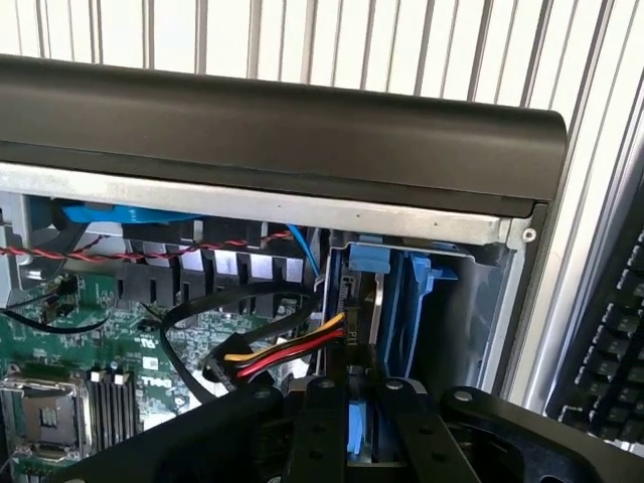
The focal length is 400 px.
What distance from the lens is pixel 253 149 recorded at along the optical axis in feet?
0.454

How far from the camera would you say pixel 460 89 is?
0.292 meters

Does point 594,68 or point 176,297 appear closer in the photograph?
point 176,297

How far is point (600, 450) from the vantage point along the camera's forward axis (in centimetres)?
7.8

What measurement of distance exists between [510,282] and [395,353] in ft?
0.288

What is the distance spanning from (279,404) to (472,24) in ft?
0.964

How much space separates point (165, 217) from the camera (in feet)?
0.518

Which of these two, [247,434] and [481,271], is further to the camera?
[481,271]

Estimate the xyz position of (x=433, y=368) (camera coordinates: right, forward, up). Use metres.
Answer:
(0.066, 0.233, -0.073)

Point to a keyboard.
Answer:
[614,342]

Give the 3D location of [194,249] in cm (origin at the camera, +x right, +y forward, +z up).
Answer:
(-6.4, 19.8, -0.2)

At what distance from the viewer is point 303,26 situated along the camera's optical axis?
0.287m

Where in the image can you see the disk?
[356, 439]

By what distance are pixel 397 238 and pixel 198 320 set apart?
0.225 metres

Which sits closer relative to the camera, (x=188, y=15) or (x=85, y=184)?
(x=85, y=184)

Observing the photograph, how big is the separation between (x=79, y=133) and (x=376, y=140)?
0.348ft

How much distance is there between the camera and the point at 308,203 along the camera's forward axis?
0.471ft

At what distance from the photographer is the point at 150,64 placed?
0.981 ft

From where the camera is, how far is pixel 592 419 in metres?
0.326
